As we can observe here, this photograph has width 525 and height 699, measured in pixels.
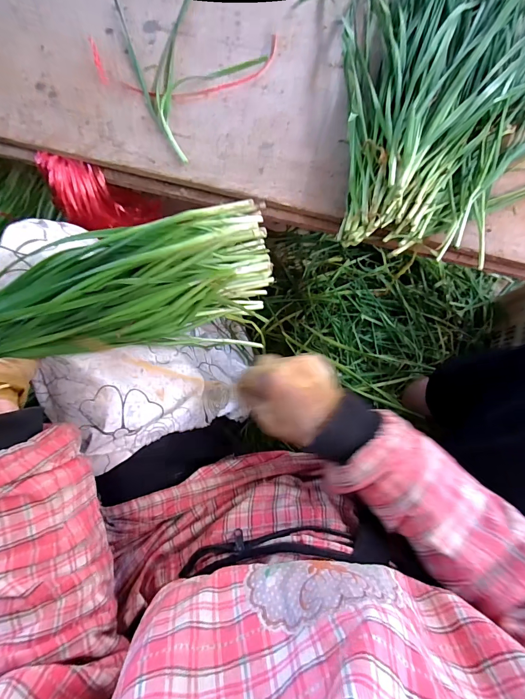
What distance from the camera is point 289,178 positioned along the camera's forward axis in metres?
0.414

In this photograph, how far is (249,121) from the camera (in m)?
0.429

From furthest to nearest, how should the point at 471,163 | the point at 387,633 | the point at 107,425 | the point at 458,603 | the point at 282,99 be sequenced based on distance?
the point at 282,99 → the point at 471,163 → the point at 107,425 → the point at 458,603 → the point at 387,633

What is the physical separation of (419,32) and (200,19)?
280 mm

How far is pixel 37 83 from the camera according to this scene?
449 millimetres

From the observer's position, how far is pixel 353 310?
685 mm

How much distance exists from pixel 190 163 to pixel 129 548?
0.439 m

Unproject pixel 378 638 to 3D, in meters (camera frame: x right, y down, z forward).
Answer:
(0.058, 0.145, 0.173)

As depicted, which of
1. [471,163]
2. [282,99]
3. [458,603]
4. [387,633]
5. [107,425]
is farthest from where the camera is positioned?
[282,99]

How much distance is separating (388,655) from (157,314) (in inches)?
11.23

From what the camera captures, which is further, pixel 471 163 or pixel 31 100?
pixel 31 100

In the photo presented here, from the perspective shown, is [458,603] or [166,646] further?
[458,603]

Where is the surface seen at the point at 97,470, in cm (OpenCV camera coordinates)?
(-16.3, 12.0, 34.0)

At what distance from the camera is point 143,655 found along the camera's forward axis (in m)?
0.189

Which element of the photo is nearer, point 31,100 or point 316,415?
point 316,415

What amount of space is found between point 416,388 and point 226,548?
1.510 ft

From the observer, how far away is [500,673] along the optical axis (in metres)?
0.194

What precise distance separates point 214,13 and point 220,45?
5.6cm

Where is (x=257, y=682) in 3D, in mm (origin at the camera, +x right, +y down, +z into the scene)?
(-2, 179, 185)

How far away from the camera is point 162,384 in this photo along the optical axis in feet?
1.203

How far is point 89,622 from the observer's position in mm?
258

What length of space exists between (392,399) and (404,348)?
98 mm

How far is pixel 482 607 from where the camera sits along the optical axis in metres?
0.260
